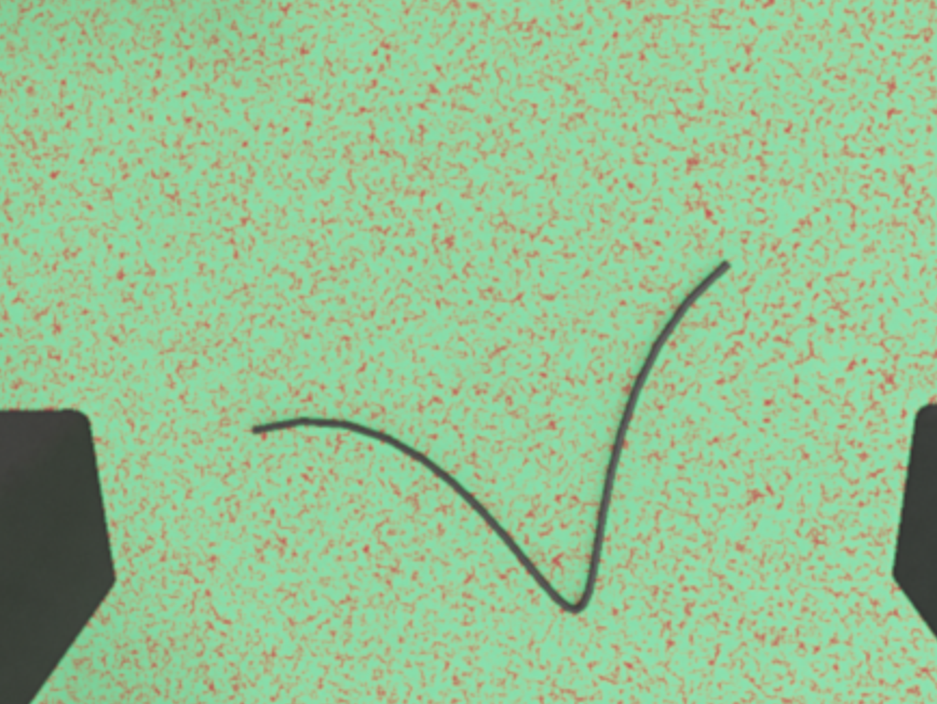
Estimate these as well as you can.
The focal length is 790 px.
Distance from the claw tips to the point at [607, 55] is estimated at 0.312 metres.
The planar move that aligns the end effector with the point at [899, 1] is 0.177 metres right and 0.065 metres up.
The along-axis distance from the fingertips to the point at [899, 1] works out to 0.290 metres.
